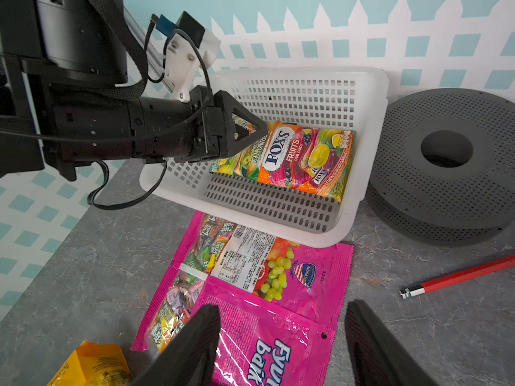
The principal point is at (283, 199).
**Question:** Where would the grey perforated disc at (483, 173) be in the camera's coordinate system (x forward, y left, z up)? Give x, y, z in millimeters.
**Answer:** (258, -233, 21)

